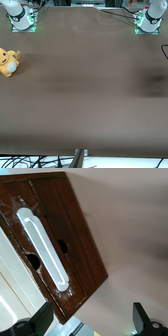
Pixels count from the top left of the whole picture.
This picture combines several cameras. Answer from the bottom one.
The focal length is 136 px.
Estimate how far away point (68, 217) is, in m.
0.370
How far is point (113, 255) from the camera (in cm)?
43.0
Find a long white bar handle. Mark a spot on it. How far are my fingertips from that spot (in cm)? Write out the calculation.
Where the fingertips would meet: at (92, 297), depth ≈ 16.3 cm
Long white bar handle: at (41, 248), depth ≈ 29.9 cm
Ahead = object depth − fingertip depth = 29.9 − 16.3 = 13.6 cm
Right of the fingertips ≈ -12.1 cm
Down from the fingertips ≈ -6.4 cm
Distance = √(ahead² + right² + down²) = √(13.6² + (-12.1)² + (-6.4)²) = 19.3 cm
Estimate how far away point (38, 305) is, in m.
0.305
